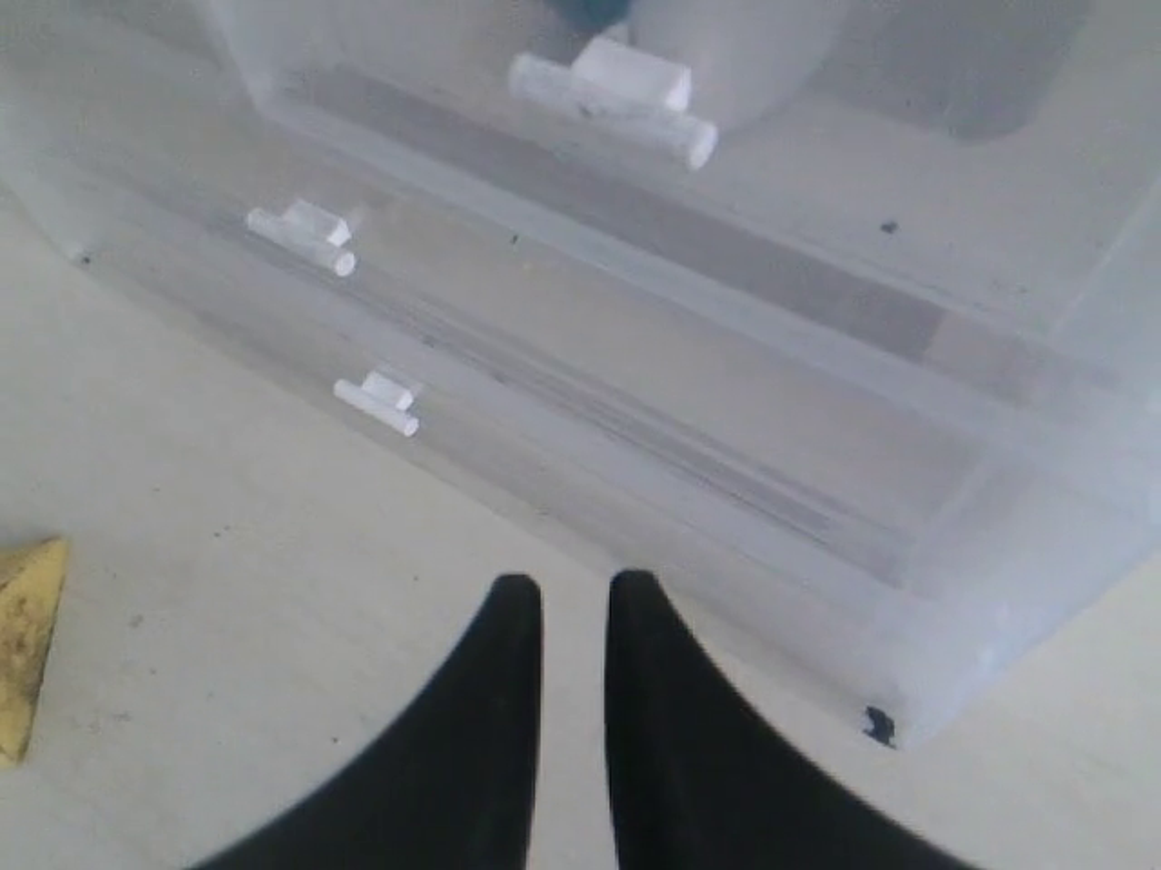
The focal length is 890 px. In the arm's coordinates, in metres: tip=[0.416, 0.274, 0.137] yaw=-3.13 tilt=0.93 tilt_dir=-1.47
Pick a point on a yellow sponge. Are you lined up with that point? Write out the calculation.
Yellow sponge: at (33, 570)
Going straight down, the gripper lands at: (619, 800)
Offset right in the image ≈ -0.177 m
Offset up in the image ≈ 0.063 m
Image right, in the arm's axes = (cos(yaw), sin(yaw)) = (cos(-3.13), sin(-3.13)) = (-1.000, -0.012)
Image up, in the arm's axes = (-sin(yaw), cos(yaw)) = (0.012, -1.000)
Move = offset right * image right + offset up * image up = -0.177 * (-1.000, -0.012) + 0.063 * (0.012, -1.000) = (0.178, -0.061) m
Goal = tip + move = (0.416, 0.274) + (0.178, -0.061) = (0.594, 0.213) m
Distance to move = sqrt(0.178^2 + (-0.061)^2) = 0.188 m
Lined up (within 0.02 m)? 0.188 >= 0.02, so no
